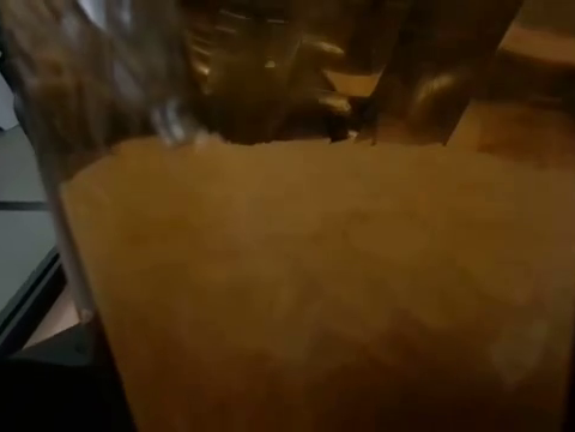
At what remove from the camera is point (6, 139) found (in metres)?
2.507

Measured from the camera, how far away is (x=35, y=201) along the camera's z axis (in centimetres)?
195.0

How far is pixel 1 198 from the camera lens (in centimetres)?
200.7

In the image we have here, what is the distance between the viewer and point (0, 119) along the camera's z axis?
2574mm

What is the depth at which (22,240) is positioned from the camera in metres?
1.729

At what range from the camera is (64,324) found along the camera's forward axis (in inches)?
12.60
